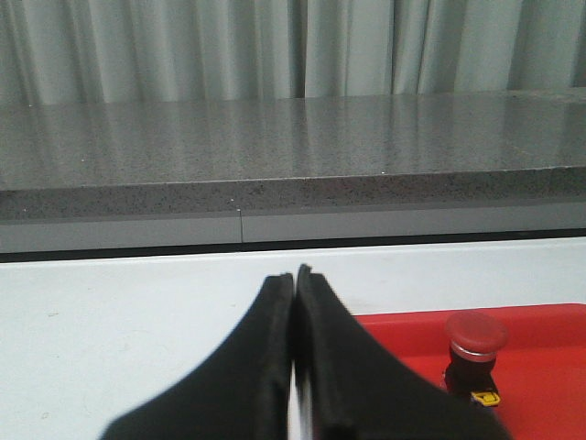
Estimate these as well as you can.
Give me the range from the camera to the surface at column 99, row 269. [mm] 537mm
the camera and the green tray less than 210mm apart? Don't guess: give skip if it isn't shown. skip
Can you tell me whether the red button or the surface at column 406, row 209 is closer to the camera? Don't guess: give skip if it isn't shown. the red button
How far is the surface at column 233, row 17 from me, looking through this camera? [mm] 976mm
